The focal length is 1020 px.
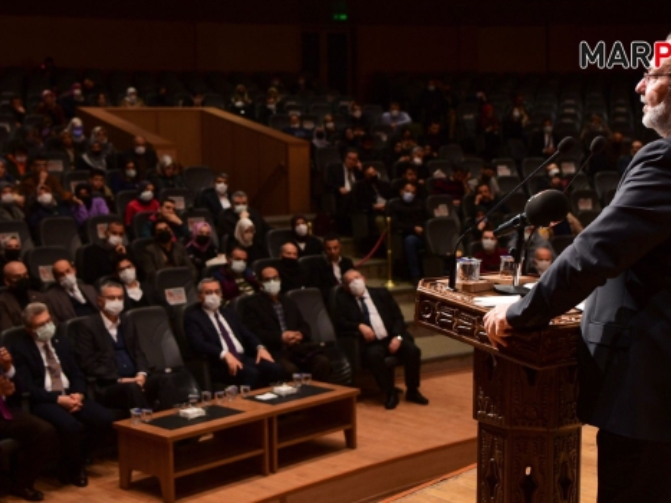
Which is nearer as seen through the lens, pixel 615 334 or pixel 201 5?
pixel 615 334

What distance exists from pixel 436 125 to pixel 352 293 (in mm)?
5547

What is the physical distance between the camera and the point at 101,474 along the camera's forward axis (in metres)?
5.41

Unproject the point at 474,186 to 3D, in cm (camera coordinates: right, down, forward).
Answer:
(131, -61, 962)

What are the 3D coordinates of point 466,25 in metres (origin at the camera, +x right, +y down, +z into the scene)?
(2.04, -3.52, 15.92)

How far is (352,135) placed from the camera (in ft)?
35.8

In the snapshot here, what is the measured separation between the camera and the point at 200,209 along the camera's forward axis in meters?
8.22

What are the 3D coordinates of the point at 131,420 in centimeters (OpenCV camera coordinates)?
(-105, 87, 524)

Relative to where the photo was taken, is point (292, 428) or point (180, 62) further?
point (180, 62)

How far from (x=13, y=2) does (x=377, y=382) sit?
28.5 ft

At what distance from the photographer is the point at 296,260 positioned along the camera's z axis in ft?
24.0

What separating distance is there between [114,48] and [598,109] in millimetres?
6498

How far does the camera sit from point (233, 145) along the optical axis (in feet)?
35.3

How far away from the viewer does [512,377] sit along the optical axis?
79.0 inches

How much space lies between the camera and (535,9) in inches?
623

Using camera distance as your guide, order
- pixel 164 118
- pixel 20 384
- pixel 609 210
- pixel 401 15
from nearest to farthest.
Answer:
pixel 609 210, pixel 20 384, pixel 164 118, pixel 401 15

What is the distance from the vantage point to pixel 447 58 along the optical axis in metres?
15.9

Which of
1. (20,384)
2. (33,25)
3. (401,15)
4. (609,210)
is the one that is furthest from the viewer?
(401,15)

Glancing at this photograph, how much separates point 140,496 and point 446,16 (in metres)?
12.1

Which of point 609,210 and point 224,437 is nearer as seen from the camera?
point 609,210

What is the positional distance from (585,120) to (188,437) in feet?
30.7

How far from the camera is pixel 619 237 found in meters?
1.57

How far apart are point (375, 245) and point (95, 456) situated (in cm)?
393
